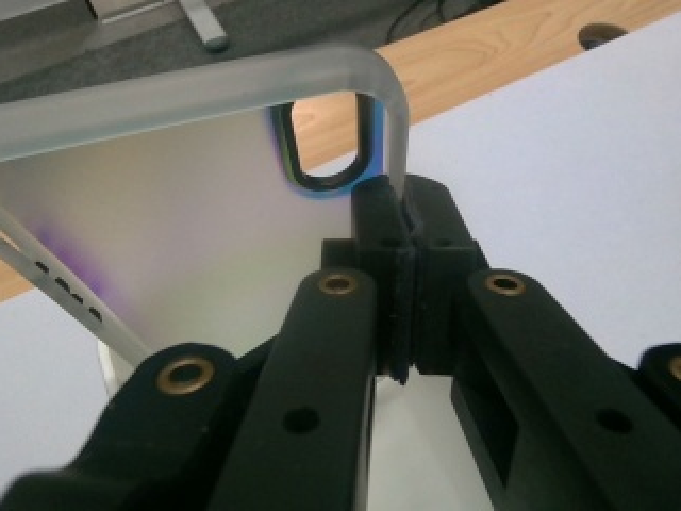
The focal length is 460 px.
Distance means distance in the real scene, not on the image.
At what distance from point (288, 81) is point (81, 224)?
0.061m

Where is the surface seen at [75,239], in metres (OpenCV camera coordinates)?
(-0.064, -0.004, 0.115)

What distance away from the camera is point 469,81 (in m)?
0.353

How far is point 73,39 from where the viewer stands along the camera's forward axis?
1374mm

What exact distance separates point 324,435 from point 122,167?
0.267 ft

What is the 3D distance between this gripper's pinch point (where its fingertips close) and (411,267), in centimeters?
2.1

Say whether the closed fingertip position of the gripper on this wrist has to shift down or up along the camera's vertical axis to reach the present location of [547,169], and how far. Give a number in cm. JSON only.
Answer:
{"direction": "up", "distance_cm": 5.0}

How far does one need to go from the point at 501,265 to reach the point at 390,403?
10.0cm

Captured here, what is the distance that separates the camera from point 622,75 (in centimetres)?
32.7

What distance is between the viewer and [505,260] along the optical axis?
25.6 cm

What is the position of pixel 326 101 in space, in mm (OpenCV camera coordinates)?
(-10, -115, 346)

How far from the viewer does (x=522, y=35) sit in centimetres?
38.2

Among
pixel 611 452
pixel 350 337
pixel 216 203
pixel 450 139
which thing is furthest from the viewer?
pixel 450 139

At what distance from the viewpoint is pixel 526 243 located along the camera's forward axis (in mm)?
261

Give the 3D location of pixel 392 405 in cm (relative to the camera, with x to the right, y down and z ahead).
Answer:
(2.5, 7.1, 21.6)

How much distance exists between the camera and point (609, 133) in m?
0.301

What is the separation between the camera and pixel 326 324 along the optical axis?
7.1 centimetres

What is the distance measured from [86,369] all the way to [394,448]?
0.154 metres

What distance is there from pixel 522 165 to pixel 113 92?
0.841ft

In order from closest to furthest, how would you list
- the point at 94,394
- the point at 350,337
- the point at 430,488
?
1. the point at 350,337
2. the point at 430,488
3. the point at 94,394

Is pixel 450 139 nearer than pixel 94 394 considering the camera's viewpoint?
No

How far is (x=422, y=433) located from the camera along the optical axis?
210 millimetres

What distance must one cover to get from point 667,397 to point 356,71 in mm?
78

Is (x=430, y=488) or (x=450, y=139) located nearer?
(x=430, y=488)

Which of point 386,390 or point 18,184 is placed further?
point 386,390

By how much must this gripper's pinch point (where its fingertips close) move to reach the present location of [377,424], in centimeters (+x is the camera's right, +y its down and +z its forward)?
(0.7, 8.3, 10.5)

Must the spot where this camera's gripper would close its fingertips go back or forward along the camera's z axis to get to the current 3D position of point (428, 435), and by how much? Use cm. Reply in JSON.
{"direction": "forward", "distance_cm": 10.2}
